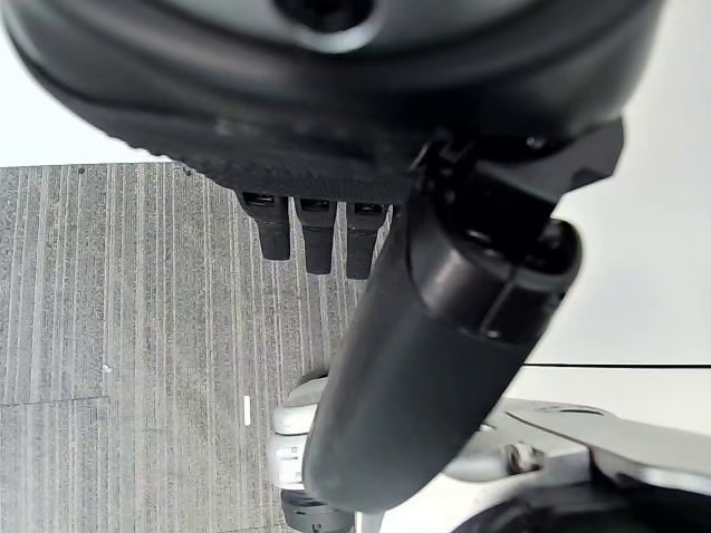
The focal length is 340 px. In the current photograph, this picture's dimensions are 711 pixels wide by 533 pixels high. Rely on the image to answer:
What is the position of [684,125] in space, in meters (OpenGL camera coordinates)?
(0.224, 0.096, -0.220)

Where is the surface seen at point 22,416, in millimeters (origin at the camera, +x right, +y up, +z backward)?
(-541, -245, -559)

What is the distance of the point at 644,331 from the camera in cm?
26.4

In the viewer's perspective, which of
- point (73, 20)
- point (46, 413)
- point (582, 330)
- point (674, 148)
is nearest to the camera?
point (73, 20)

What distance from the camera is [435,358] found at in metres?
0.054

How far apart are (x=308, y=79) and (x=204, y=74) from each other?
0.013 m

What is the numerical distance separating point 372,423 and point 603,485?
0.161ft

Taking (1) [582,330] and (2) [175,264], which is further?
(2) [175,264]

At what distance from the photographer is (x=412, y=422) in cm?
6.1

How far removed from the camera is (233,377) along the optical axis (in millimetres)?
594

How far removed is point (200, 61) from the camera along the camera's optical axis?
44mm

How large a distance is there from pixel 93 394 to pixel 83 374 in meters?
0.038

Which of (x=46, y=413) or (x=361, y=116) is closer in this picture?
(x=361, y=116)

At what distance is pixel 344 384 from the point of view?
66mm

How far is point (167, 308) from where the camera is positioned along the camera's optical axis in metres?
0.605

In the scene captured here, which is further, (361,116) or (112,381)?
(112,381)

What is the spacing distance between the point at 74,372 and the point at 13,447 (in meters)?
0.147

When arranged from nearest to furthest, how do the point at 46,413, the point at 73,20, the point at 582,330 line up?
the point at 73,20 < the point at 582,330 < the point at 46,413

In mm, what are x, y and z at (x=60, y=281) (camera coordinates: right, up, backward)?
(-502, -27, -600)

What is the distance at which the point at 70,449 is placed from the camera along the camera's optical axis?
0.558 meters

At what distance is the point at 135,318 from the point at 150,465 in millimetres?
247

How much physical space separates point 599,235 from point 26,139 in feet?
2.811

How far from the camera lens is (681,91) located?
0.220 metres
